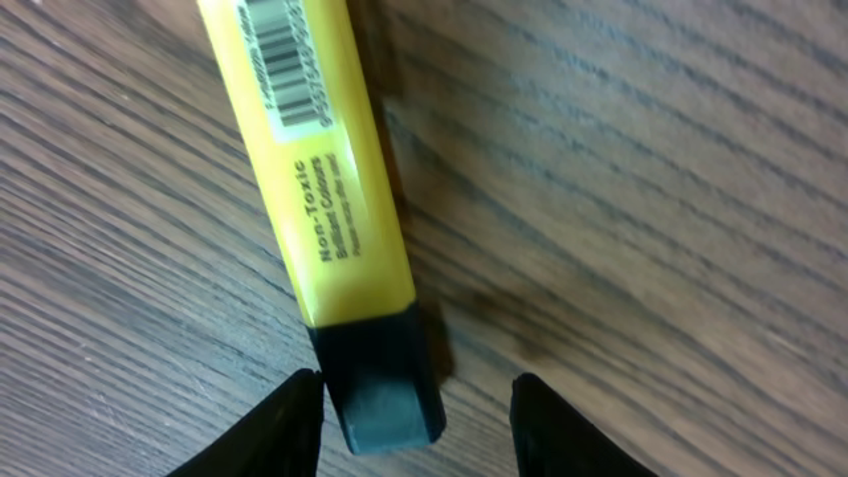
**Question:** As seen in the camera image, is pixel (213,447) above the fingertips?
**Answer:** Nope

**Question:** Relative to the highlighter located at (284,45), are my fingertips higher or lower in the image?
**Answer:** Lower

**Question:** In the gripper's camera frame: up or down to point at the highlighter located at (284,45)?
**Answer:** Up

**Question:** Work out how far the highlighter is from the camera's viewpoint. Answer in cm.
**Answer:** 7.2 cm

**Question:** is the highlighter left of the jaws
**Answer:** Yep

